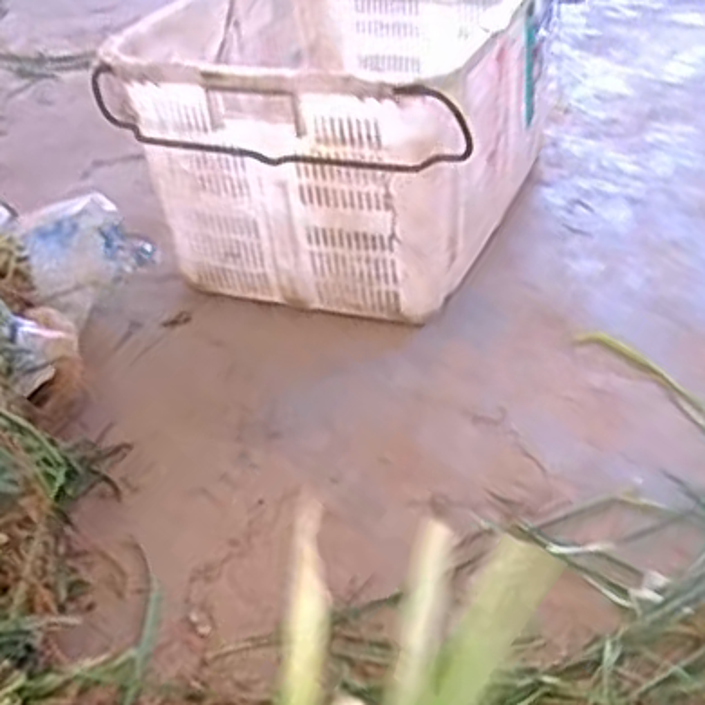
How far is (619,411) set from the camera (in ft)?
3.822

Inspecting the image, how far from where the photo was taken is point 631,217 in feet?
5.105

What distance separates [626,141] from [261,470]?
1.000m

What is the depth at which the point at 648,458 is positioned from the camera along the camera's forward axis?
1.099 m

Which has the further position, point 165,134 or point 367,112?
point 165,134

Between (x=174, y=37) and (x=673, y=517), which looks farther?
(x=174, y=37)

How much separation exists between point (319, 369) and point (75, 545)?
35.6cm

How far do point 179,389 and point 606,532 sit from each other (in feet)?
1.845

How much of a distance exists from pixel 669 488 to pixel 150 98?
0.776 meters

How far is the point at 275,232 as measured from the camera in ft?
4.462

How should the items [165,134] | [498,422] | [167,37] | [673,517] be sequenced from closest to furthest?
[673,517]
[498,422]
[165,134]
[167,37]

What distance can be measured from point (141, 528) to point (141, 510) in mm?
29

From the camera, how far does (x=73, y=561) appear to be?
106.2 centimetres

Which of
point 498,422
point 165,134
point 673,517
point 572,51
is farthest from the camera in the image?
point 572,51

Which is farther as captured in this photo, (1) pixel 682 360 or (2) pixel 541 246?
(2) pixel 541 246

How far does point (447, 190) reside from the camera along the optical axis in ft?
4.083

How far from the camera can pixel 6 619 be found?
857 mm

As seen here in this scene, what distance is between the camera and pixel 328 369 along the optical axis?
1264 mm

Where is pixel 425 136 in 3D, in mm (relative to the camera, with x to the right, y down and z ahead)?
(86, -252, 1198)

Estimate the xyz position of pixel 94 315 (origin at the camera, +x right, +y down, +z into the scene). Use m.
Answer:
(-0.351, -0.051, 1.423)

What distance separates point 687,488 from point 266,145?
64.2cm

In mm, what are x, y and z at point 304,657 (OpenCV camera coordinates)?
(-12, 79, 268)

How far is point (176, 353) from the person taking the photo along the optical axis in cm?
136.0
